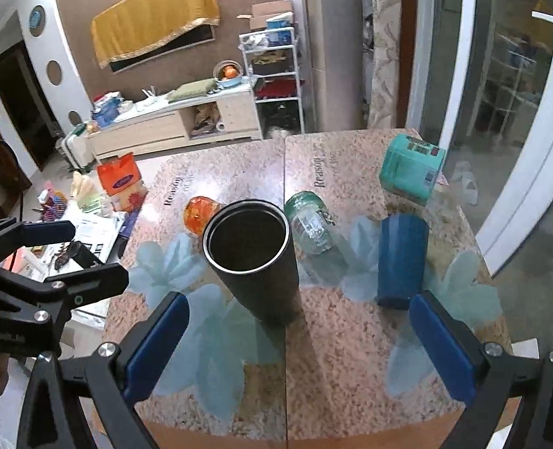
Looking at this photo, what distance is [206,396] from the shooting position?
0.923 ft

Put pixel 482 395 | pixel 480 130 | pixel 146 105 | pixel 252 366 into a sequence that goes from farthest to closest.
pixel 146 105 > pixel 480 130 > pixel 252 366 > pixel 482 395

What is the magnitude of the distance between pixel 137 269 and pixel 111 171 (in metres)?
0.602

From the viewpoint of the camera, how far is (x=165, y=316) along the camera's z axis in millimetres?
92

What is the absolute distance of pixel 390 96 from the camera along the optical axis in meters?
1.300

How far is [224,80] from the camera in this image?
1579mm

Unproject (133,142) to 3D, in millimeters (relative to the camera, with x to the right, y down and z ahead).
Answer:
(-1233, -682, 1943)

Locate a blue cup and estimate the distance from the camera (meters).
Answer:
(401, 260), 0.294 meters

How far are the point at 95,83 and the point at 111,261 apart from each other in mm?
2082

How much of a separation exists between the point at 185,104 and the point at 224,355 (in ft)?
5.846

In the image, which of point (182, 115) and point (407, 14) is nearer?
point (407, 14)

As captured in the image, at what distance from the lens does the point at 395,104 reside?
1334 millimetres

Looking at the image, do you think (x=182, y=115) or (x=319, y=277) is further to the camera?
(x=182, y=115)

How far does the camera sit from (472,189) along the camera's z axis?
1.288 metres

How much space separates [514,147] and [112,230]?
2610 mm

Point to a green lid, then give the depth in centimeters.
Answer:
(300, 201), 37.3 centimeters

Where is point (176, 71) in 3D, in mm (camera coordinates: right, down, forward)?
(-827, -1200, 1742)

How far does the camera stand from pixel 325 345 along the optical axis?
302 mm

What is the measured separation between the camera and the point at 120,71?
169.0cm
